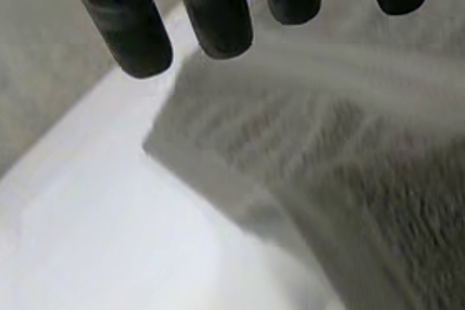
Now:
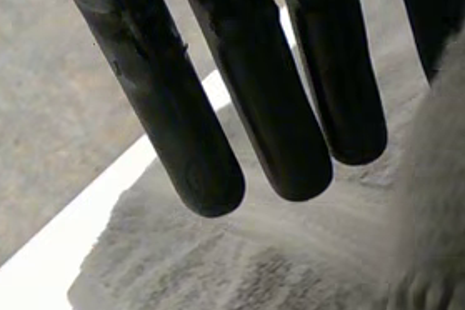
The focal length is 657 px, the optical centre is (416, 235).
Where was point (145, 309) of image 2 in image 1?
[232, 152]
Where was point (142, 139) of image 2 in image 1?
[175, 13]
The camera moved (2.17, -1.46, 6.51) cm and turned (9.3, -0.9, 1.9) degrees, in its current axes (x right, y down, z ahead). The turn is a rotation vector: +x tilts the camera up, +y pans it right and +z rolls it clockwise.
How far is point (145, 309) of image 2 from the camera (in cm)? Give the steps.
In image 1: (232, 152)
Lens distortion: small
With the camera's turn undone = (232, 152) rotated by (-9.3, 0.9, -1.9) degrees = (243, 265)
Disparity in x = 243 − 145 = 98 px
Pixels from centre = 243 − 416 = -173 px
Depth = (focal length × move right − pixels from centre × move ahead) / disparity = (657 × 2.17 − (-173) × 6.51) / 98 = (1425.69 − (-1126.23)) / 98 = 2551.92 / 98 = 26.0 cm
